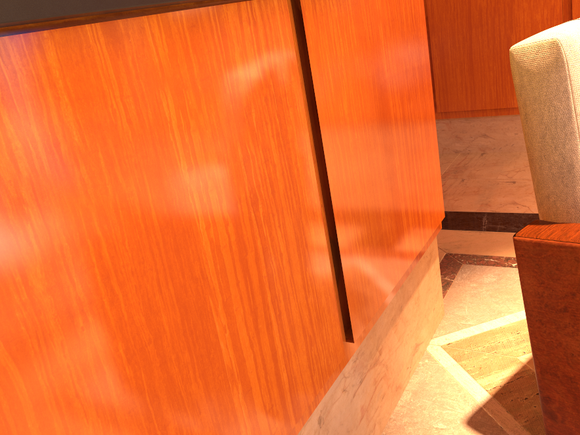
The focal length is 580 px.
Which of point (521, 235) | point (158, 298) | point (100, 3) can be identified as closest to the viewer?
point (100, 3)

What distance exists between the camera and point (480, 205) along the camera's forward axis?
9.65 feet

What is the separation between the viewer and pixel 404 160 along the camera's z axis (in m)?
1.57

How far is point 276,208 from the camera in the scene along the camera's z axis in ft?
3.33

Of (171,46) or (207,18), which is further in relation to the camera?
(207,18)

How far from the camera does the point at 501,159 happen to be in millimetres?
3578

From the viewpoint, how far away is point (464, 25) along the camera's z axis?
11.4 feet

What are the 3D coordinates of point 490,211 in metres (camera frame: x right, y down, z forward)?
(0.97, -0.03, 2.84)

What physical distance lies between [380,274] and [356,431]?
1.24ft

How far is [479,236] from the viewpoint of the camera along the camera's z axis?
2.60 meters

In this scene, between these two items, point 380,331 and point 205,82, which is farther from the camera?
point 380,331

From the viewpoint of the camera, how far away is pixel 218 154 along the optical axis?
2.85ft

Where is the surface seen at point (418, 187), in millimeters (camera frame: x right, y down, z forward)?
(369, -88, 1671)

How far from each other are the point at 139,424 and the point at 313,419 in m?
0.57

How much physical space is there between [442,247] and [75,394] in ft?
6.90

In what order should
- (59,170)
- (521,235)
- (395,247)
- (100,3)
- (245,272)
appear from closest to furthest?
(100,3) → (59,170) → (245,272) → (521,235) → (395,247)

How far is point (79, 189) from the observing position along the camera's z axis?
2.13ft

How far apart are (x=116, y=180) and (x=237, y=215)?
0.84 feet

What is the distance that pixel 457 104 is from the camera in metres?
3.69

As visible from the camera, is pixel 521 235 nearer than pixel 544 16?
Yes

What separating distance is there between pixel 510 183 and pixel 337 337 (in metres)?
2.26

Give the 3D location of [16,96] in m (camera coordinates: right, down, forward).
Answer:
(-0.28, -0.12, 0.58)

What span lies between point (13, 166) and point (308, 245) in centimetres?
63
